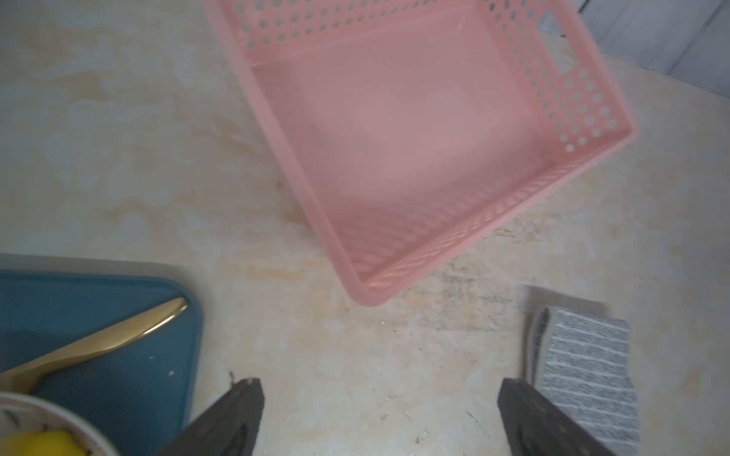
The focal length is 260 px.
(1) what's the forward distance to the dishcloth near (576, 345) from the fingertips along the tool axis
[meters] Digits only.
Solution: 0.133
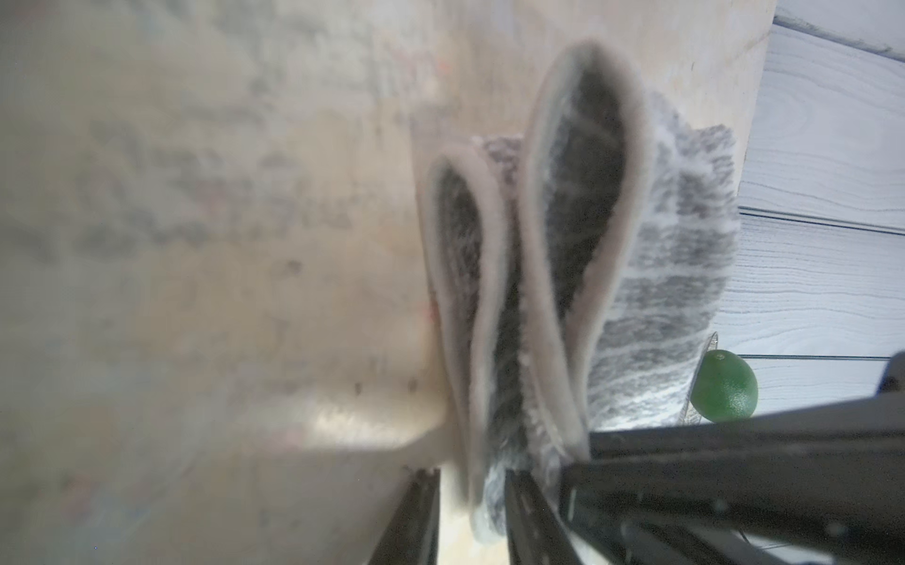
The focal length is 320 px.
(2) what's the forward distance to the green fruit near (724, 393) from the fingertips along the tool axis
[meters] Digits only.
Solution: 0.178
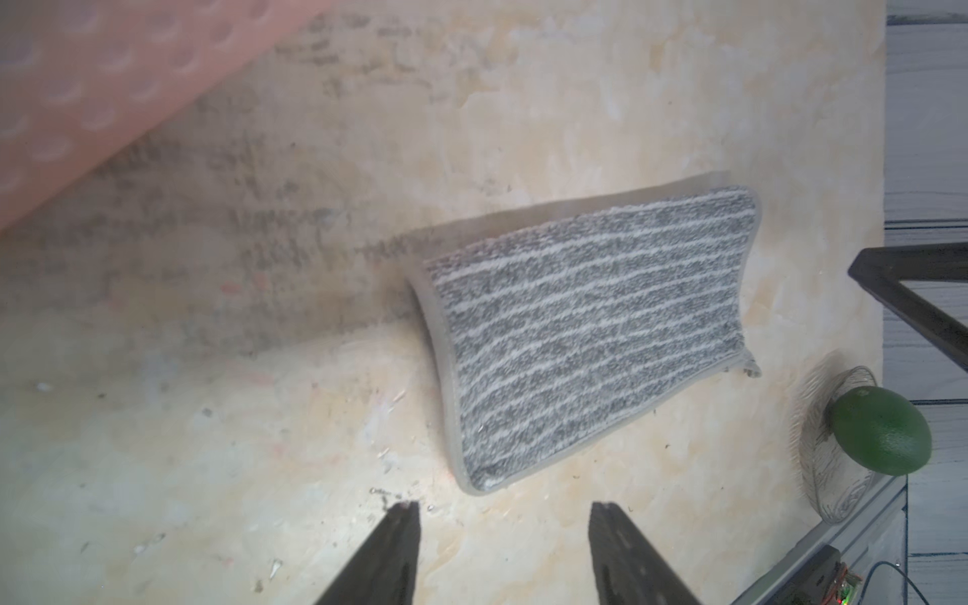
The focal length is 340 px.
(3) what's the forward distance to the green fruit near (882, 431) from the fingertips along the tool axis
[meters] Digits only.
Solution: 0.162
